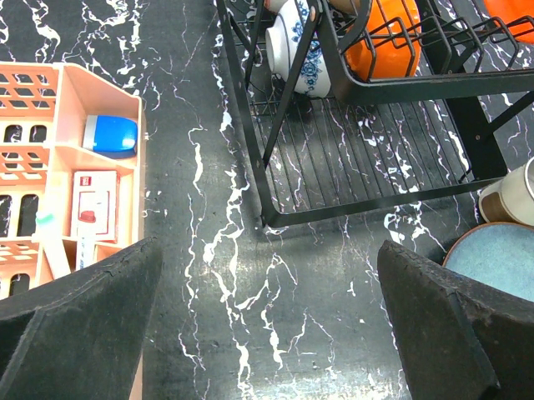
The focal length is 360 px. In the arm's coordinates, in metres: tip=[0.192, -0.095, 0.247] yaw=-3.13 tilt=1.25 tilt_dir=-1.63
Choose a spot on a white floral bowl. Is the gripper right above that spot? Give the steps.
White floral bowl: at (283, 35)
Going straight down, the gripper lands at: (226, 302)
Error right in the picture ≈ 0.040 m
Error up in the picture ≈ 0.264 m
Picture right, in the arm's axes = (cos(yaw), sin(yaw)) = (cos(-3.13), sin(-3.13)) = (-1.000, -0.012)
Picture up, in the arm's axes = (-sin(yaw), cos(yaw)) = (0.012, -1.000)
Move = error right × picture right + error up × picture up = 0.040 × (-1.000, -0.012) + 0.264 × (0.012, -1.000) = (-0.037, -0.264) m
Goal = tip + move = (0.192, -0.095) + (-0.037, -0.264) = (0.155, -0.359) m
Distance to move = √((-0.037)² + (-0.264)²) = 0.267 m
Lined up (within 0.02 m)? 0.267 ≥ 0.02, so no
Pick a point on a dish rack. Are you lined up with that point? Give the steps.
Dish rack: at (386, 145)
Going straight down, the gripper lands at: (226, 302)
Error right in the picture ≈ 0.199 m
Error up in the picture ≈ 0.202 m
Picture right, in the arm's axes = (cos(yaw), sin(yaw)) = (cos(-3.13), sin(-3.13)) = (-1.000, -0.012)
Picture up, in the arm's axes = (-sin(yaw), cos(yaw)) = (0.012, -1.000)
Move = error right × picture right + error up × picture up = 0.199 × (-1.000, -0.012) + 0.202 × (0.012, -1.000) = (-0.197, -0.204) m
Goal = tip + move = (0.192, -0.095) + (-0.197, -0.204) = (-0.005, -0.299) m
Distance to move = √((-0.197)² + (-0.204)²) = 0.284 m
Lined up (within 0.02 m)? 0.284 ≥ 0.02, so no
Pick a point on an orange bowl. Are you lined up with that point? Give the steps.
Orange bowl: at (393, 60)
Going straight down, the gripper lands at: (226, 302)
Error right in the picture ≈ 0.172 m
Error up in the picture ≈ 0.263 m
Picture right, in the arm's axes = (cos(yaw), sin(yaw)) = (cos(-3.13), sin(-3.13)) = (-1.000, -0.012)
Picture up, in the arm's axes = (-sin(yaw), cos(yaw)) = (0.012, -1.000)
Move = error right × picture right + error up × picture up = 0.172 × (-1.000, -0.012) + 0.263 × (0.012, -1.000) = (-0.169, -0.265) m
Goal = tip + move = (0.192, -0.095) + (-0.169, -0.265) = (0.023, -0.360) m
Distance to move = √((-0.169)² + (-0.265)²) = 0.314 m
Lined up (within 0.02 m)? 0.314 ≥ 0.02, so no
